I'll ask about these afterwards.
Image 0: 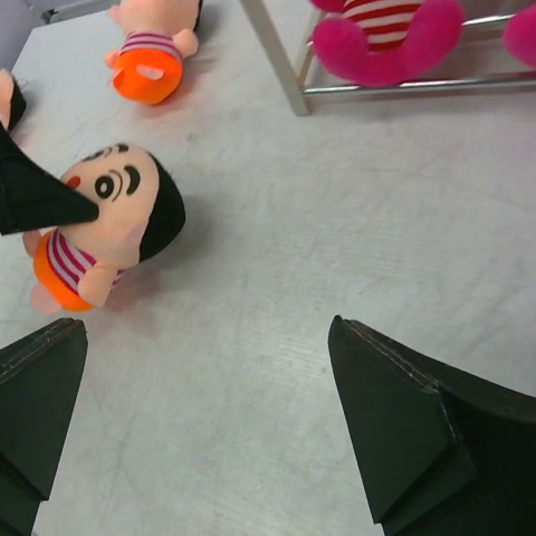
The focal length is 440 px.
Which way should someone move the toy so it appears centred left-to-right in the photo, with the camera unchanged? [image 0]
Right.
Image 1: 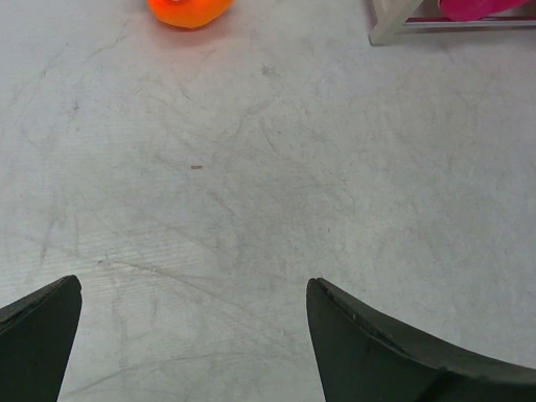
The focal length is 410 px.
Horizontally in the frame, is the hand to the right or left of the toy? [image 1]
Right.
